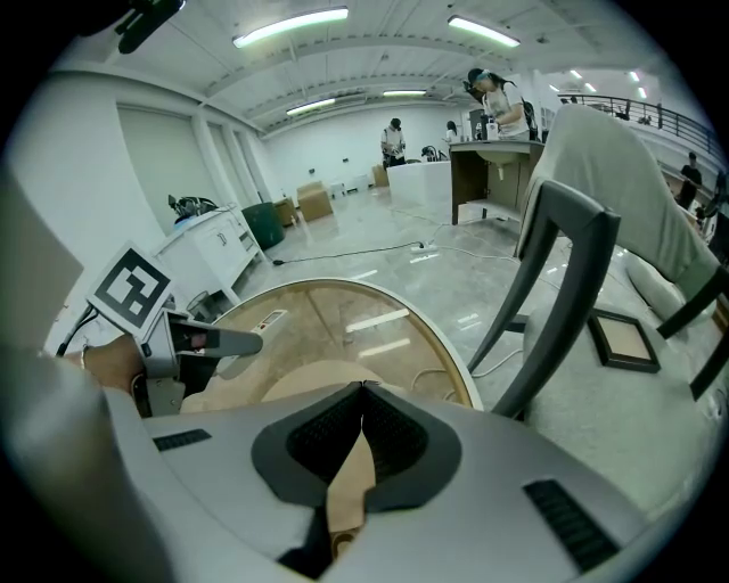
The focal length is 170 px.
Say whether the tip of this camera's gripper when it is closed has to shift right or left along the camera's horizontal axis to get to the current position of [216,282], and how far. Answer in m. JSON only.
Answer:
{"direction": "left", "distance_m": 1.212}

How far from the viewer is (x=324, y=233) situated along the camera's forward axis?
2195mm

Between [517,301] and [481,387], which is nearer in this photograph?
[517,301]

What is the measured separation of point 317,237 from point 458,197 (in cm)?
169.7

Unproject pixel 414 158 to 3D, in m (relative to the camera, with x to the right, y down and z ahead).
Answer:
(1.588, -4.446, 4.526)

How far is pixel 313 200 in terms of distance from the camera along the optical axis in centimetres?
291.7

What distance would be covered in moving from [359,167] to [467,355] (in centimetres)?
594.1

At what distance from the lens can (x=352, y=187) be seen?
16.351 ft

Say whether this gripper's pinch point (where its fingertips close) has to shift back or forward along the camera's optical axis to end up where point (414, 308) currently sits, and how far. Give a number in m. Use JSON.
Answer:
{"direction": "forward", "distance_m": 0.155}

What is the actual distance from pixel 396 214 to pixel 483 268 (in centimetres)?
152.9

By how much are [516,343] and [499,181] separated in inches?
59.82

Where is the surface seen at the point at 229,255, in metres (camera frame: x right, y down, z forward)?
(-1.255, -0.394, 1.346)

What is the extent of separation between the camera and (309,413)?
0.066m

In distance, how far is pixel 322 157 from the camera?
167.33 inches

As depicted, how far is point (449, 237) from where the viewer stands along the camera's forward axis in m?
1.373

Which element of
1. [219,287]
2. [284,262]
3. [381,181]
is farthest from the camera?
[381,181]

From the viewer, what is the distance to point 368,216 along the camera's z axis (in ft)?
7.684

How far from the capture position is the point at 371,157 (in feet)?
14.865

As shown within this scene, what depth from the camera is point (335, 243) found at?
1.829m

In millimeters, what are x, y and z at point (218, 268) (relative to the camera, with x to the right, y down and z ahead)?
(-1209, -246, 1167)

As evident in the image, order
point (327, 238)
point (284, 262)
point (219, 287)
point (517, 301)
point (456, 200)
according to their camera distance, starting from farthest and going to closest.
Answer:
point (327, 238), point (284, 262), point (456, 200), point (219, 287), point (517, 301)

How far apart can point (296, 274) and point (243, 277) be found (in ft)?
2.974

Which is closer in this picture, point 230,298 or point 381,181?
point 230,298

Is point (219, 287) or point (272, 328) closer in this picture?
point (272, 328)

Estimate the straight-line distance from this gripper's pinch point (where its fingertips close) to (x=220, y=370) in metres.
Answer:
0.165

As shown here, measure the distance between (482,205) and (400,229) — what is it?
831 mm

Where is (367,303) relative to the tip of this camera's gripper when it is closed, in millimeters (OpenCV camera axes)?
(13, -42, 234)
